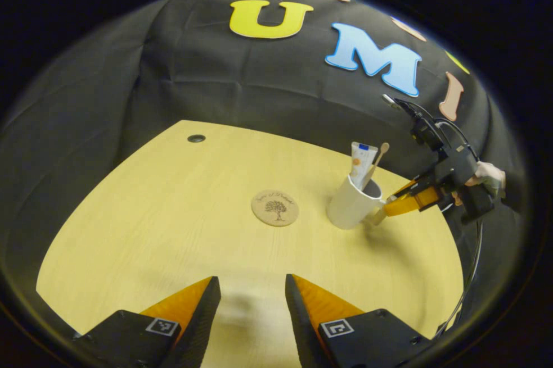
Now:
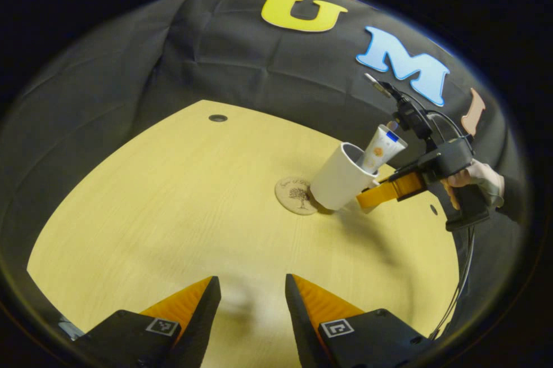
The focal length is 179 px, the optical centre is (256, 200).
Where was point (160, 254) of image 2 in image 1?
[150, 272]
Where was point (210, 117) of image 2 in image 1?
[188, 138]
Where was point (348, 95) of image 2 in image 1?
[320, 100]
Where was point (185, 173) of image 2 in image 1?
[167, 196]
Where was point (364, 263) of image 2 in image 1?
[349, 267]
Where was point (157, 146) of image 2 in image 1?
[140, 172]
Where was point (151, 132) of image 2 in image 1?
[134, 158]
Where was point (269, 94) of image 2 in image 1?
[244, 108]
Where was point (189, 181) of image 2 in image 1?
[171, 203]
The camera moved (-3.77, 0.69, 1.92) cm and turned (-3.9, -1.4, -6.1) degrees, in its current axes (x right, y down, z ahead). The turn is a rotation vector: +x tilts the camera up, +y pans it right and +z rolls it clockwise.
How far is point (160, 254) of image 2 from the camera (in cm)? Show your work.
Same point in image 1: (150, 272)
Lens distortion: too large to triangulate
Depth by eye ≈ 23.2 cm
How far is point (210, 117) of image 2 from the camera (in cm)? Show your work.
Same point in image 1: (188, 138)
Lens distortion: too large to triangulate
Depth by eye ≈ 52.2 cm
